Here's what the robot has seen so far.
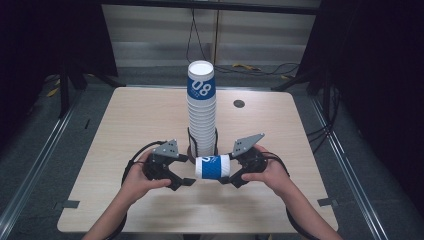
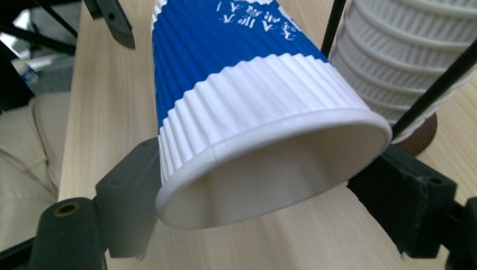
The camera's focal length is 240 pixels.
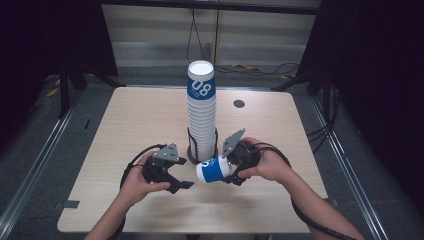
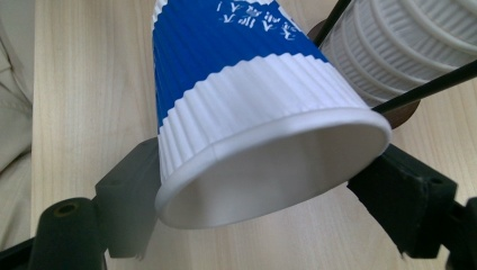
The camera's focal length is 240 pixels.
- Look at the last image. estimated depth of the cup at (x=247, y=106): 4.9 centimetres.
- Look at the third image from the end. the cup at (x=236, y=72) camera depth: 5.3 centimetres.
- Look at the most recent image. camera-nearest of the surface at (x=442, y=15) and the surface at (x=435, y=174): The surface at (x=435, y=174).
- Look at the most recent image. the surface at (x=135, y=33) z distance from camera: 20.1 centimetres.
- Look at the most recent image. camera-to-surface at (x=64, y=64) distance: 19.1 centimetres.
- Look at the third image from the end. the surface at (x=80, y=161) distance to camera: 20.4 centimetres.
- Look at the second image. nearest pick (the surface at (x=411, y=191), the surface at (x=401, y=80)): The surface at (x=411, y=191).
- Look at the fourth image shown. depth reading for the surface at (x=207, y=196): 9.0 centimetres.
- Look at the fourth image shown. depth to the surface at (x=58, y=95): 18.6 centimetres.
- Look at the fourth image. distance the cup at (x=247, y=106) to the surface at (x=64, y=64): 20.5 centimetres.
